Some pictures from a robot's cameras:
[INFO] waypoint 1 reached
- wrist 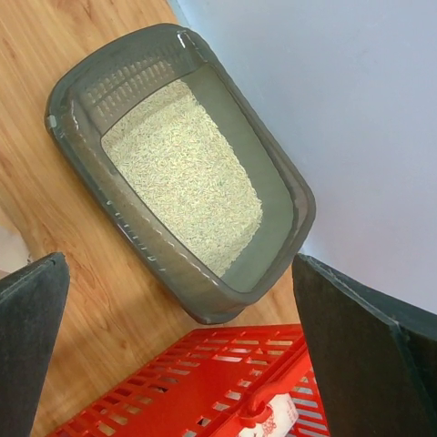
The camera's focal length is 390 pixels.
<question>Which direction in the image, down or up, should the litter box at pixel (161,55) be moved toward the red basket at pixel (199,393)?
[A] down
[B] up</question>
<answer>A</answer>
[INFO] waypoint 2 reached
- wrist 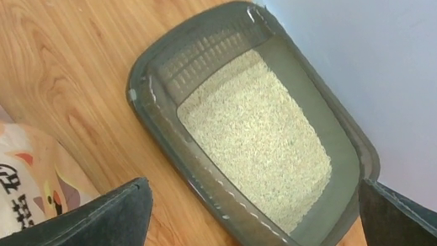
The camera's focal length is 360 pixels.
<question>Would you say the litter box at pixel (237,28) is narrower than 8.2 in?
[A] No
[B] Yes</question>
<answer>A</answer>
